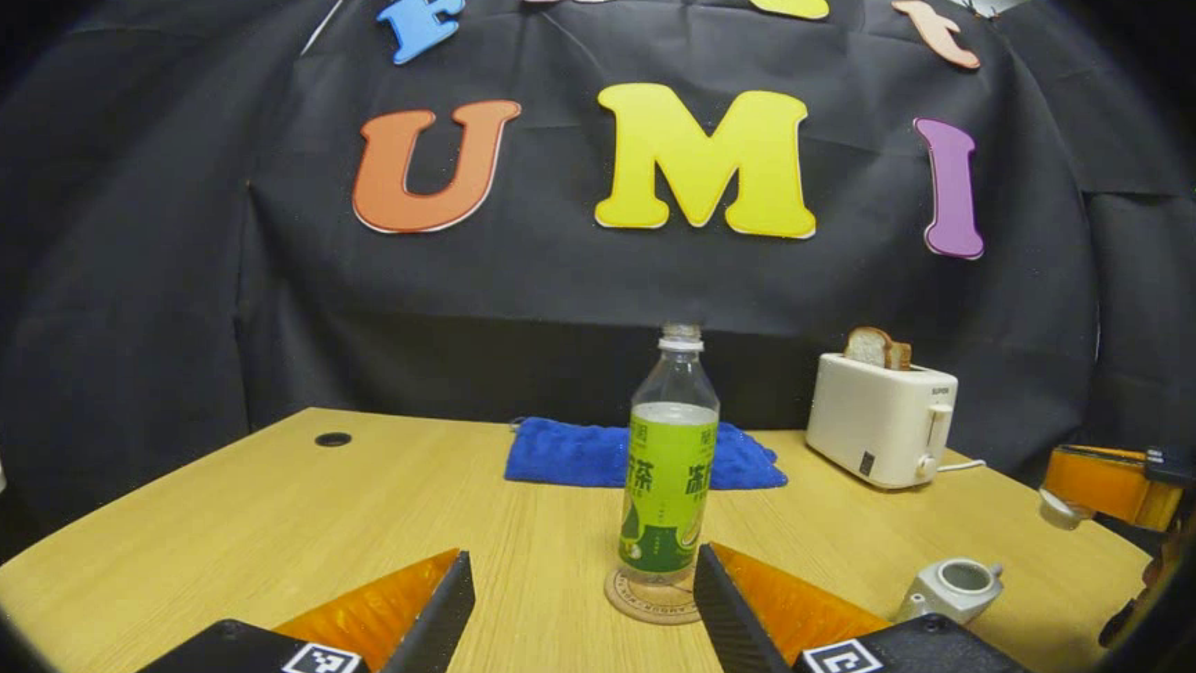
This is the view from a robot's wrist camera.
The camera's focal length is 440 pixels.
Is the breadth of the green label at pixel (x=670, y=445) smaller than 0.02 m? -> No.
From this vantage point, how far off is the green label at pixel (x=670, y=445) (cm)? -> 25.3 cm.
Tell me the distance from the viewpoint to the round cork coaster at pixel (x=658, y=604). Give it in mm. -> 253 mm.
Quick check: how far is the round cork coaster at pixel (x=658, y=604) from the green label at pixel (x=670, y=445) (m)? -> 0.128 m.
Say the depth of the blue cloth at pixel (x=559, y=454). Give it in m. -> 0.513 m.
